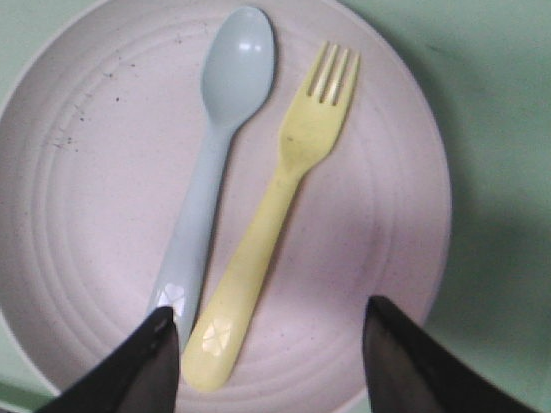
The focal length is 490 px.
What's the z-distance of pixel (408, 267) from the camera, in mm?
approx. 202 mm

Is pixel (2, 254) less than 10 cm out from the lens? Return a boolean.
false

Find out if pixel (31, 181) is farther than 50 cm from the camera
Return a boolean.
false

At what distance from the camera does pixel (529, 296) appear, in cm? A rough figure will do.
approx. 21 cm

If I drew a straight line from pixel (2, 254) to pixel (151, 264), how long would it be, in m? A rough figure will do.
approx. 0.06 m

